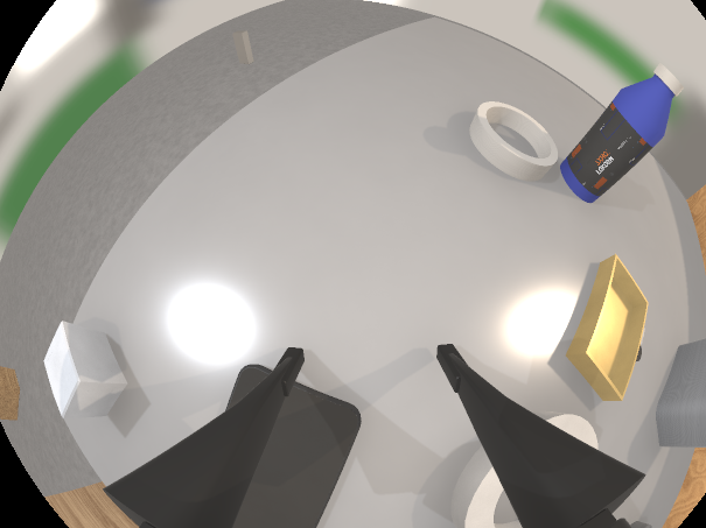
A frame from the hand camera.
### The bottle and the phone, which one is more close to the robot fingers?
The phone.

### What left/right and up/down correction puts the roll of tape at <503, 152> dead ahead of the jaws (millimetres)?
Right: 116 mm, up: 138 mm.

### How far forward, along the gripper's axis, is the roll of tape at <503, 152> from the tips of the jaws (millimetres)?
About 69 mm.

